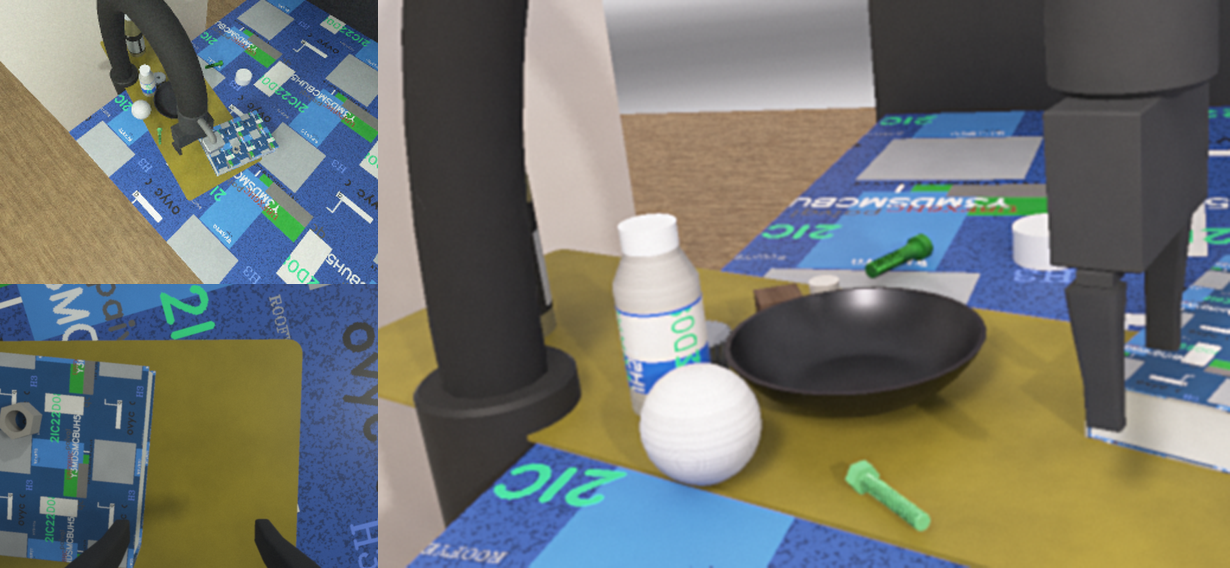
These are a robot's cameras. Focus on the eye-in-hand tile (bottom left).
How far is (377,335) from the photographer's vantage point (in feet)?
0.681

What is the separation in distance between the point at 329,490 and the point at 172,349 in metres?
0.152

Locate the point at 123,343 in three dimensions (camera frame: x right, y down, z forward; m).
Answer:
(-0.045, -0.058, 0.209)

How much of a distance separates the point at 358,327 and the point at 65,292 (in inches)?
8.07

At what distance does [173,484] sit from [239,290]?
0.144m

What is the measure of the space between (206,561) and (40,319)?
212mm

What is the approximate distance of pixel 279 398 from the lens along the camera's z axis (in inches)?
8.26

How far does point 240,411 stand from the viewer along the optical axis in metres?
0.211

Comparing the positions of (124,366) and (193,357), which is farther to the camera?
(193,357)

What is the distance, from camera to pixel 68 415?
183mm

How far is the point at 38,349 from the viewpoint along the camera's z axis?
0.211 m

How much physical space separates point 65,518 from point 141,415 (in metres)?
0.082

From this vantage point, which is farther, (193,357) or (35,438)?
(193,357)

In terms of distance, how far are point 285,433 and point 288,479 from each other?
0.110 ft

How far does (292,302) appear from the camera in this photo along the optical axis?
207mm

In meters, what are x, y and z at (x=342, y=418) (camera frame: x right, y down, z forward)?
(0.109, -0.005, 0.213)

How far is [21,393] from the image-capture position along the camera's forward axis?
0.182 metres

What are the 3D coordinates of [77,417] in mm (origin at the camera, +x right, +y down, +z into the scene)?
(-68, -5, 183)

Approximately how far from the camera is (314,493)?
21.8 cm

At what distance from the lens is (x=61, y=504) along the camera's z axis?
188 mm

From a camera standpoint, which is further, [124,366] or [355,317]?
[355,317]
